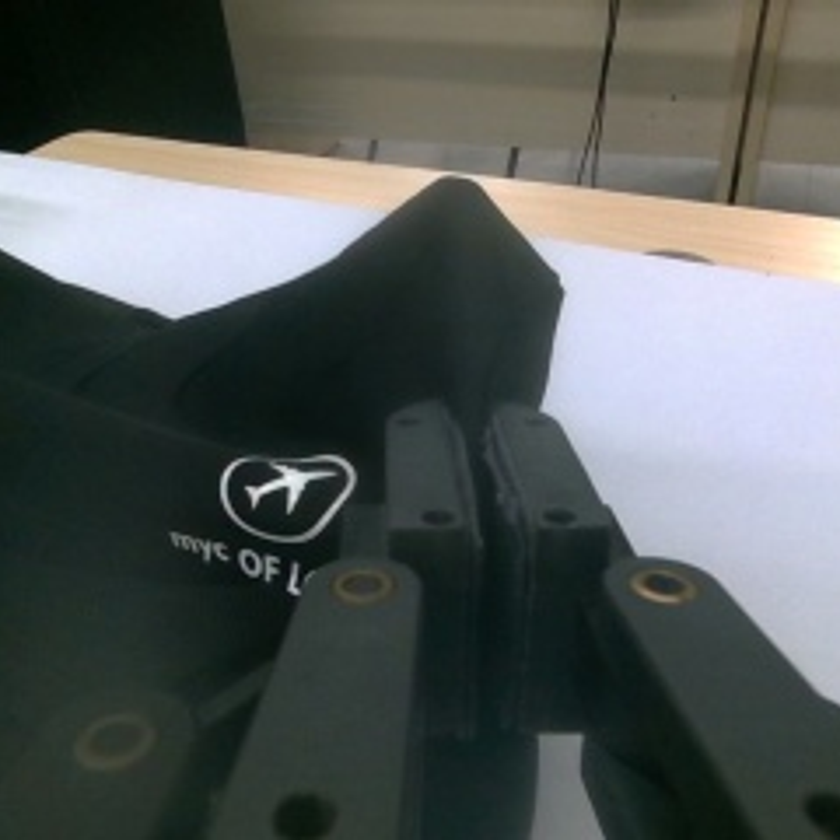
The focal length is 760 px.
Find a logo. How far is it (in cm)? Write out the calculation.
Pixel: (281, 495)
Opposite edges: (288, 460), (288, 540)
Span in the image = 540 - 460 = 80 px
True span ≈ 1.4 cm
Depth = focal length × true span / span in the image = 760 × 1.4 / 80 = 13.3 cm
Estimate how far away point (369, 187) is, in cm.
50.1
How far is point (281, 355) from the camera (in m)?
0.151
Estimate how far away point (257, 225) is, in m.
0.433
